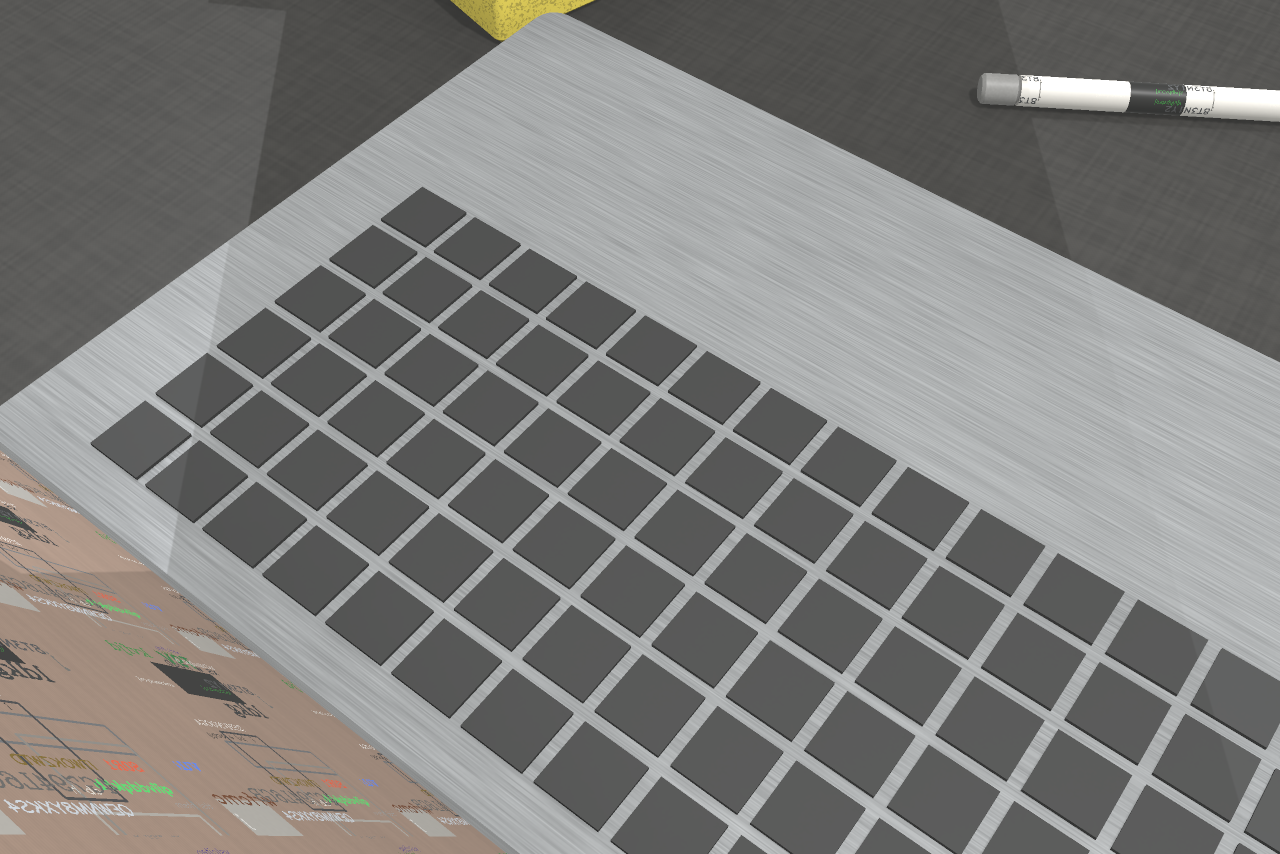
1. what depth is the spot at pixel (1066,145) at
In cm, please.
39.7 centimeters.
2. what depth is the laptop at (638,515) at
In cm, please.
29.8 centimeters.
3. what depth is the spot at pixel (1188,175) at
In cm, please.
39.0 centimeters.
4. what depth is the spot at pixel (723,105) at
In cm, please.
38.6 centimeters.
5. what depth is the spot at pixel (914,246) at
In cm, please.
35.2 centimeters.
